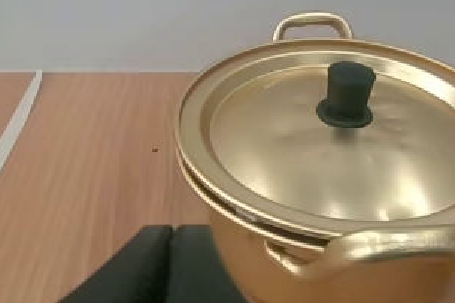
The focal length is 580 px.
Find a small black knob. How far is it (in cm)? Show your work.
Position in the image: (348, 94)
Edge pixels: (343, 128), (350, 61)
Apparent size = √((350 − 343)² + (128 − 61)²) = 67 px
True size ≈ 3.3 cm
Depth = focal length × true size ÷ apparent size = 580 × 3.3 ÷ 67 = 28.6 cm
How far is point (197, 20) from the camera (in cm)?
47.7
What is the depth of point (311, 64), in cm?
35.4
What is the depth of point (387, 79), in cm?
33.8
